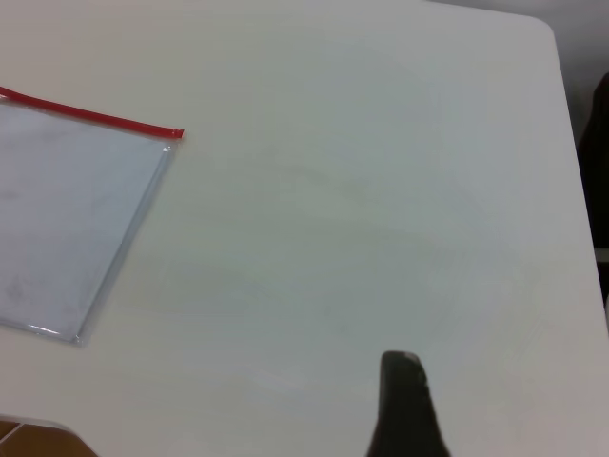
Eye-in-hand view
1. how far away is the spot at x=402, y=43 from the camera in this shot
Give it in centimeters.
69.5 cm
2. how far away is the bag located at x=67, y=209 from the camera in this shot
Give it in centimeters.
53.5 cm
3. how far away is the spot at x=69, y=194 from the camera in this shot
Give it in centimeters.
54.4 cm
4. how far away is the spot at x=268, y=341 from the camera in this shot
Give it in centimeters.
48.7 cm
